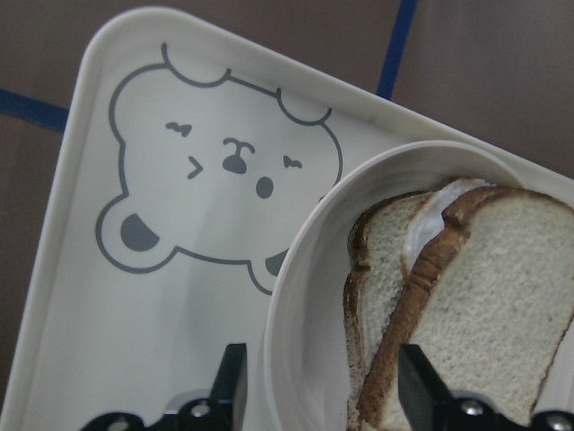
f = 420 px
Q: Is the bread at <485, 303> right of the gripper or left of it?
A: Right.
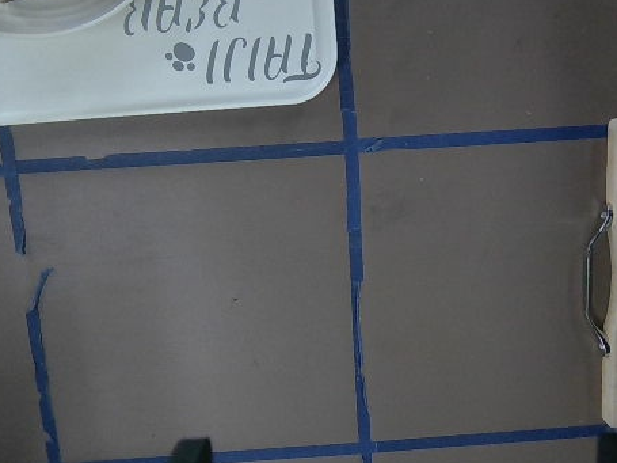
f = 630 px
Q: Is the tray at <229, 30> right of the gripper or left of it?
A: Left.
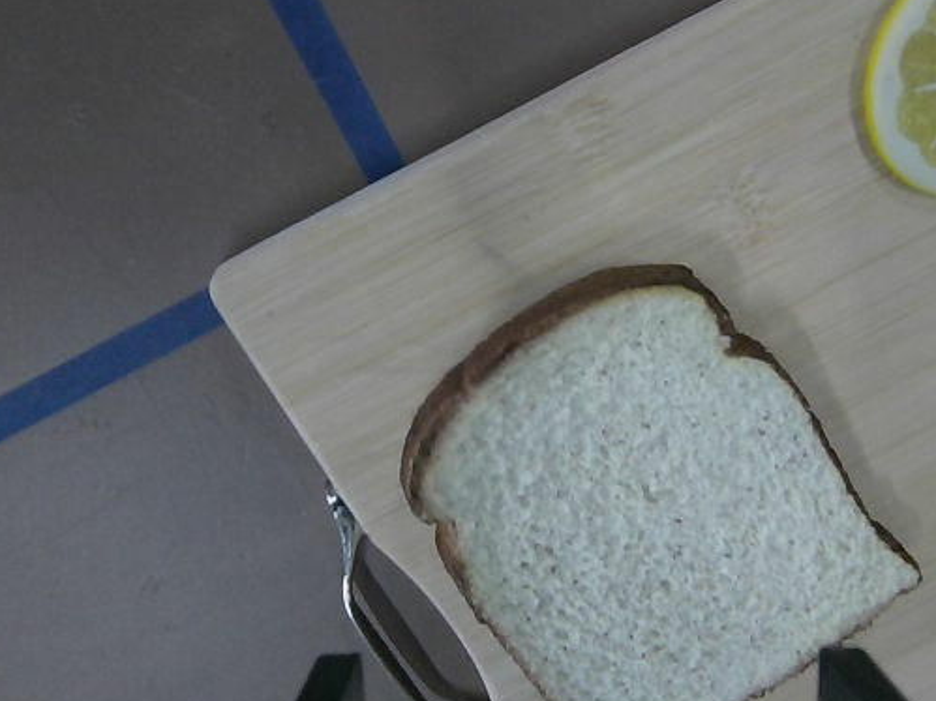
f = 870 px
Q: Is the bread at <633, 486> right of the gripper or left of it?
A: Right.
